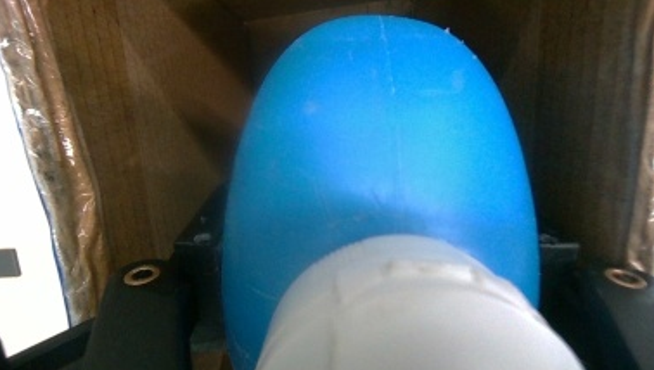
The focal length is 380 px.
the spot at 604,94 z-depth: 0.070 m.
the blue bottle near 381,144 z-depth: 0.066 m.
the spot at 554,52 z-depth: 0.083 m.
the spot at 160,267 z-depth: 0.071 m.
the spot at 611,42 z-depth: 0.067 m.
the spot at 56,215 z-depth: 0.063 m.
